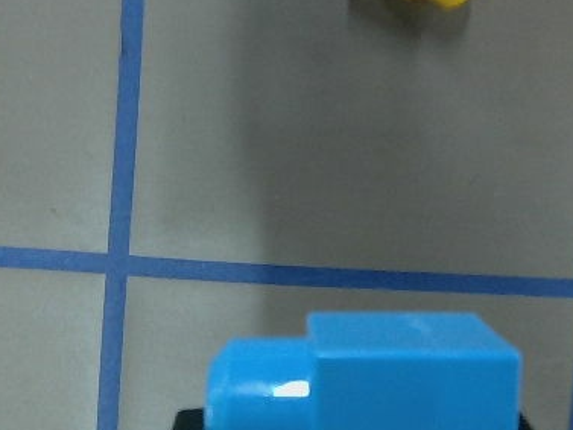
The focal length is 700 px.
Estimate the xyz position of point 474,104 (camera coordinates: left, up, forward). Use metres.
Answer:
(-0.093, 0.055, 0.345)

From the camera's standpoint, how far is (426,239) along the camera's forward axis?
0.35m

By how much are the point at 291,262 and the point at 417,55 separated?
0.12 m

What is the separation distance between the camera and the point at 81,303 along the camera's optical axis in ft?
1.13

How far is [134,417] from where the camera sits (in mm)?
352

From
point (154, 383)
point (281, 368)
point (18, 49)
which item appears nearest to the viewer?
point (281, 368)

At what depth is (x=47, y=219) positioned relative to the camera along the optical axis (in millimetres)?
338

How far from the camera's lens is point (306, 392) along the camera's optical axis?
134 mm

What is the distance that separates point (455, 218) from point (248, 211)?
0.338 ft

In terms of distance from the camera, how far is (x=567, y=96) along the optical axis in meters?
0.35

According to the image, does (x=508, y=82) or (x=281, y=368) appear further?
(x=508, y=82)

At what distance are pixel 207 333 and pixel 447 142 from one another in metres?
0.15

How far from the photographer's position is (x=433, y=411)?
0.13 metres

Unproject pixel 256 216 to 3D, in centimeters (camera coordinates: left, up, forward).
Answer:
(1.5, -0.1, 34.4)

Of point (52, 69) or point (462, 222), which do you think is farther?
point (462, 222)

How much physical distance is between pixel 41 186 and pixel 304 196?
12.5 cm

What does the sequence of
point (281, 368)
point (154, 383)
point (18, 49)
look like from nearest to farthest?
1. point (281, 368)
2. point (18, 49)
3. point (154, 383)

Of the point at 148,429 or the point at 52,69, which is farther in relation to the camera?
the point at 148,429

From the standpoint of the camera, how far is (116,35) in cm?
33.0

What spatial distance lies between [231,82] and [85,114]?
0.07 m

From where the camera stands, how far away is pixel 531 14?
342 millimetres

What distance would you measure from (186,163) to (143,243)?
44 mm

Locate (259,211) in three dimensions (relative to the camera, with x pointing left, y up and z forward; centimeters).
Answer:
(1.3, 0.2, 34.4)
